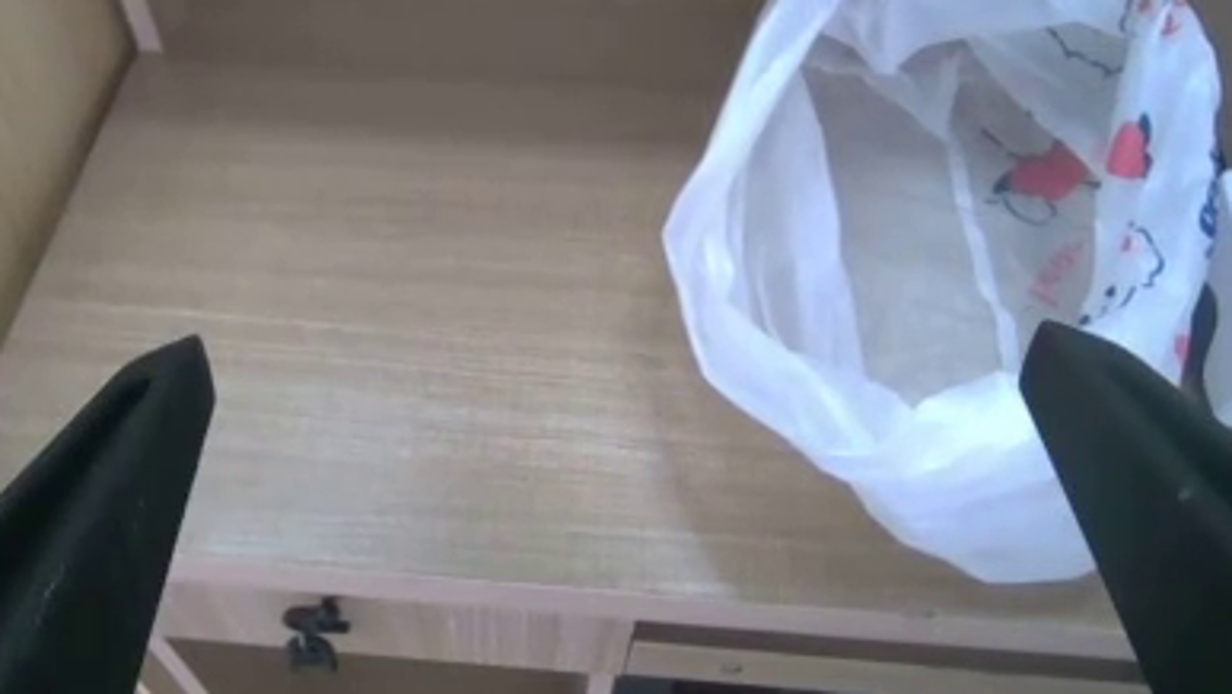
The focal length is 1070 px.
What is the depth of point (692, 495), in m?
0.473
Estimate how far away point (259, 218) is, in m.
0.563
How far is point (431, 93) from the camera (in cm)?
62.0
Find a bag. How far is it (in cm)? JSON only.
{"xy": [950, 183], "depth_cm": 57.6}
